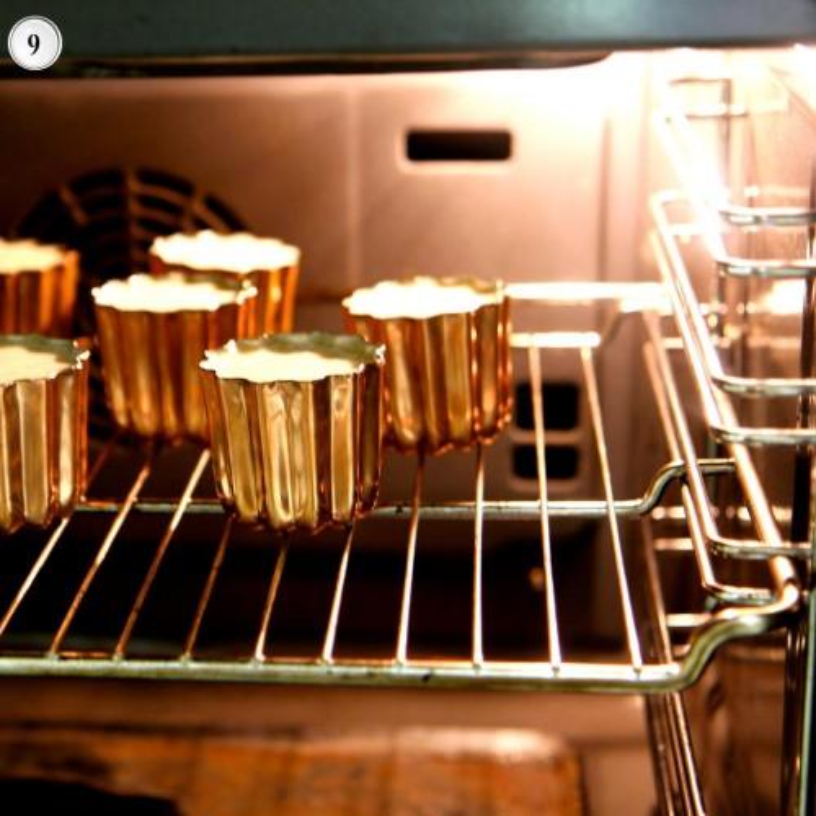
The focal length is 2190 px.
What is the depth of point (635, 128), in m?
0.79
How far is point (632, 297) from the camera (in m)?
0.78
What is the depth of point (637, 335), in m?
0.82
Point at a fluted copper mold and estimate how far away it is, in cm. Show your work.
Pixel: (297, 434)
Opposite edges: (266, 526), (332, 335)
Size in pixels = √((332 − 266)² + (526 − 335)²) = 202 px
Real size ≈ 6.1 cm
Depth = focal length × real size / size in pixels = 2190 × 6.1 / 202 = 66.1 cm
